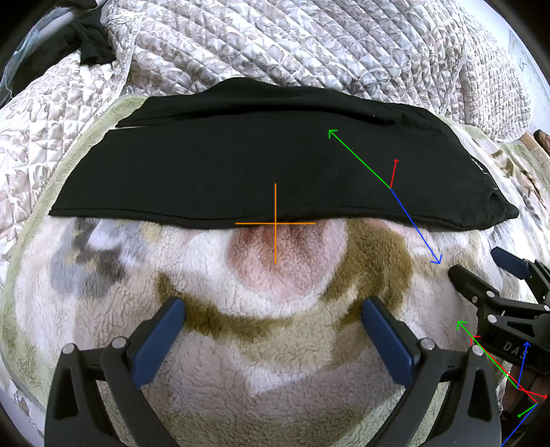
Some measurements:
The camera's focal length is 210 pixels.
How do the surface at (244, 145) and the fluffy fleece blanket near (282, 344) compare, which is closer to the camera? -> the fluffy fleece blanket near (282, 344)
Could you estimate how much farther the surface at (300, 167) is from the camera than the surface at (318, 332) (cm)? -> 5.5 cm
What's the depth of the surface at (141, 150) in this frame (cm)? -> 15.5 cm
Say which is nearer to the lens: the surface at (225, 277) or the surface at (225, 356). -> the surface at (225, 356)
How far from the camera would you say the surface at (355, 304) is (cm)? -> 9.6 cm
